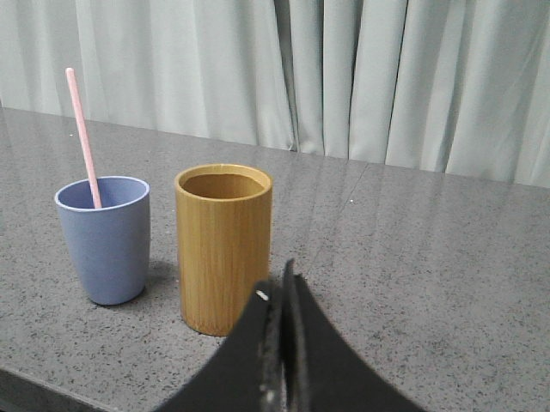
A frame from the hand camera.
the bamboo cup at (209, 276) camera depth	0.342 meters.
the bamboo cup at (209, 276) width, estimated	0.076 meters.
the bamboo cup at (209, 276) measured length	0.150 meters.
range the bamboo cup at (209, 276) to the pale pink chopstick at (70, 72)	0.240 meters.
